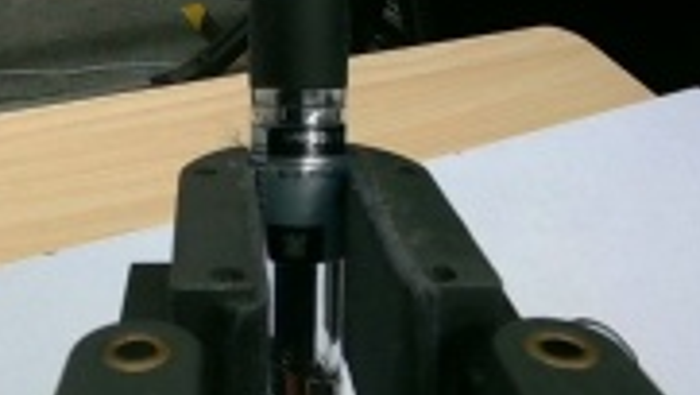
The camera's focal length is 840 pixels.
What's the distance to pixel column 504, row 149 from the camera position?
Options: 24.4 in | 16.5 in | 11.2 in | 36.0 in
16.5 in
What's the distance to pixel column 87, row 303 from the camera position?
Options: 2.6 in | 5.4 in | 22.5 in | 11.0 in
11.0 in
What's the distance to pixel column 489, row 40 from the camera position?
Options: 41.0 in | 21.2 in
21.2 in
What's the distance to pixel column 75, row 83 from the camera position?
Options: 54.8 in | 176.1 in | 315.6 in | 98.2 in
54.8 in
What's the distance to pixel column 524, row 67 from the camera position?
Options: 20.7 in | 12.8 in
20.7 in
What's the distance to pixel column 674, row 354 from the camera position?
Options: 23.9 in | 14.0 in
14.0 in
